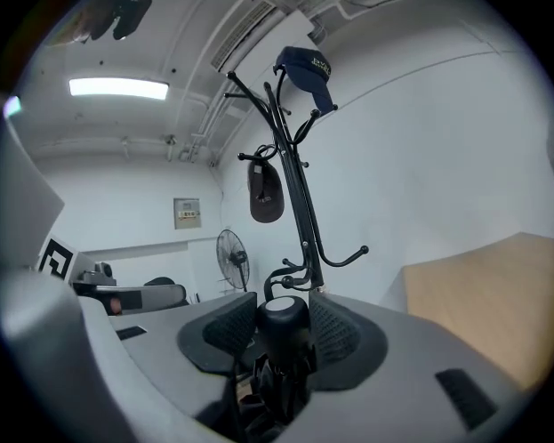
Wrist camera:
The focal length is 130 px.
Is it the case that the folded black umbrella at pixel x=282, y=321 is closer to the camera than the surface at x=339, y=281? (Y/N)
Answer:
Y.
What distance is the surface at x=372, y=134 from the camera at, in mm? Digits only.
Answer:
837
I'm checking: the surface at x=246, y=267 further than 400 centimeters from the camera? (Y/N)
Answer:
N.
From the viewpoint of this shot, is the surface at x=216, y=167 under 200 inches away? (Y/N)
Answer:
Y.
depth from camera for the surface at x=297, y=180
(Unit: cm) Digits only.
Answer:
34.3
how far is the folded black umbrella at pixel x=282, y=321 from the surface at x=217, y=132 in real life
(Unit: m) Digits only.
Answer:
2.934
